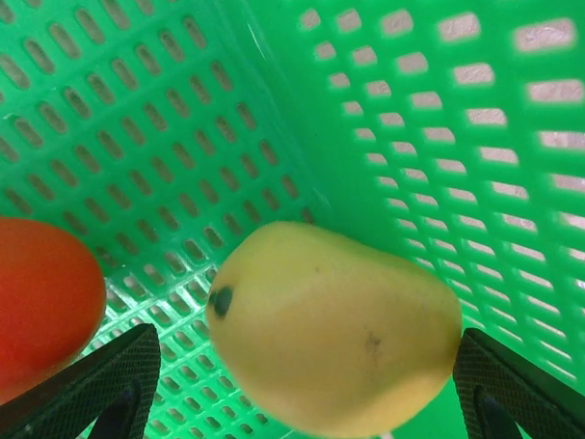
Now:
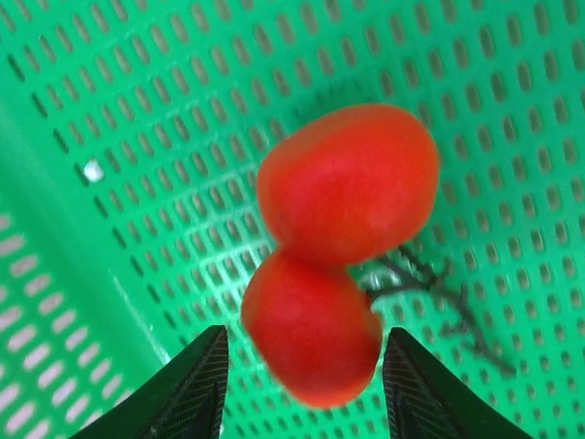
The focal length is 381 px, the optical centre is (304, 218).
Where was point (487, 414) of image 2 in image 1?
on the gripper
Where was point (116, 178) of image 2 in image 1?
out of view
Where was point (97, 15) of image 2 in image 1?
out of view
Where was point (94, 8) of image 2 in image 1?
out of view
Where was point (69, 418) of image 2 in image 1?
out of view
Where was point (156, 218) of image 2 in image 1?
out of view
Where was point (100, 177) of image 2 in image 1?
out of view
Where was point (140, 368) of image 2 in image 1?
out of view
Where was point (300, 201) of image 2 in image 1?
out of view
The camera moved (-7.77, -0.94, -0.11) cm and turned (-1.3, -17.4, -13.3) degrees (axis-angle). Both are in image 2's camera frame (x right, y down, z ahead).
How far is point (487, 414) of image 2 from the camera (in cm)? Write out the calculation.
Same point in image 1: it moves with the camera, so can't triangulate
Depth by eye ≈ 6.0 cm
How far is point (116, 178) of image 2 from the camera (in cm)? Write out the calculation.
Same point in image 1: out of view, so can't triangulate
Depth by eye ≈ 12.0 cm
